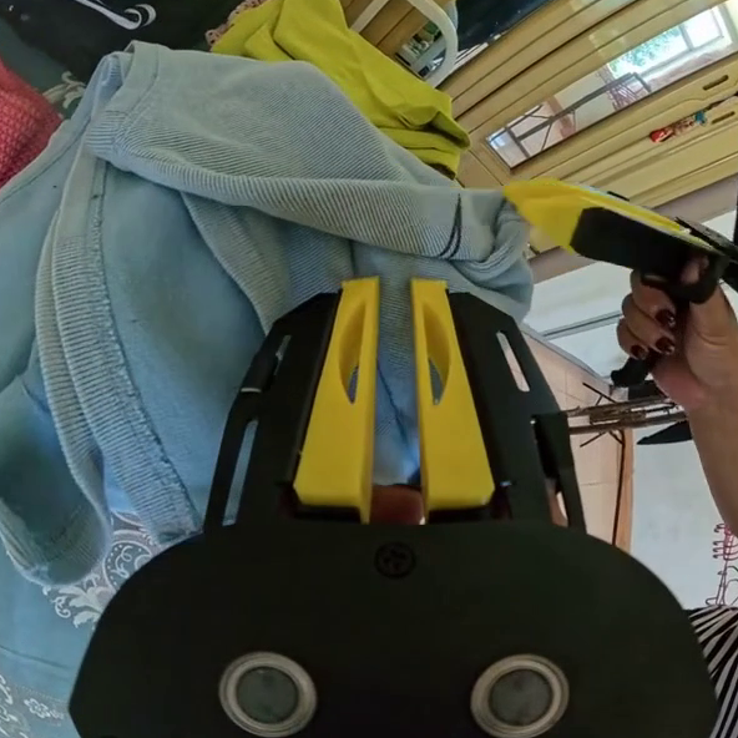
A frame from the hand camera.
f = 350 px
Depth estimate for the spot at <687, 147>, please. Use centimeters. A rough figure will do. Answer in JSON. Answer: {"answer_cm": 64}
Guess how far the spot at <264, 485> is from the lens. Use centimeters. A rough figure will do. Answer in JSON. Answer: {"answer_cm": 7}
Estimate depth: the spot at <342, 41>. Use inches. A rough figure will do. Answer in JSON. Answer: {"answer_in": 13}
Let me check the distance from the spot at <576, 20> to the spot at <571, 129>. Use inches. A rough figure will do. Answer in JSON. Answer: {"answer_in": 14}
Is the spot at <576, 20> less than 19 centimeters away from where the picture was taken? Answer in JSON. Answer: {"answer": false}
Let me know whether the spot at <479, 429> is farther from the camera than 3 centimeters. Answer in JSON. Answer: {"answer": true}
